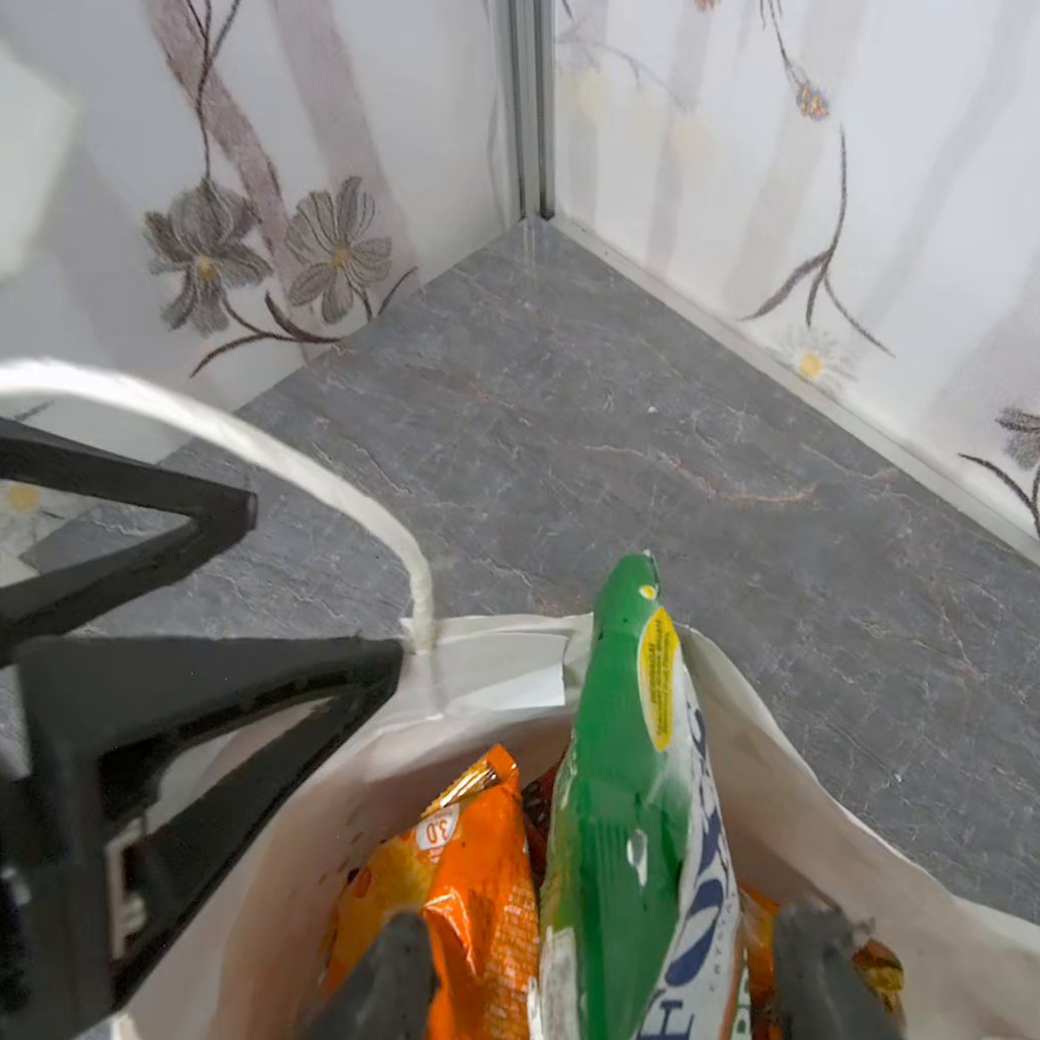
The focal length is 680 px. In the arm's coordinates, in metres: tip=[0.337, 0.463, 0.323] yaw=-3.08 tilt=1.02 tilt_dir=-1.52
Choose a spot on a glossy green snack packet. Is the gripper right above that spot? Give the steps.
Glossy green snack packet: at (641, 1011)
Going straight down, the gripper lands at: (585, 961)
Error right in the image ≈ 0.010 m
Error up in the image ≈ -0.007 m
Image right, in the arm's axes = (cos(yaw), sin(yaw)) = (cos(-3.08), sin(-3.08)) = (-0.998, -0.062)
Image up, in the arm's axes = (-sin(yaw), cos(yaw)) = (0.062, -0.998)
Move = error right × image right + error up × image up = 0.010 × (-0.998, -0.062) + (-0.007) × (0.062, -0.998) = (-0.010, 0.006) m
Target = tip + move = (0.337, 0.463) + (-0.010, 0.006) = (0.327, 0.469) m
Distance to move = √((-0.010)² + 0.006²) = 0.012 m
Lined up (within 0.02 m)? 0.012 < 0.02, so yes
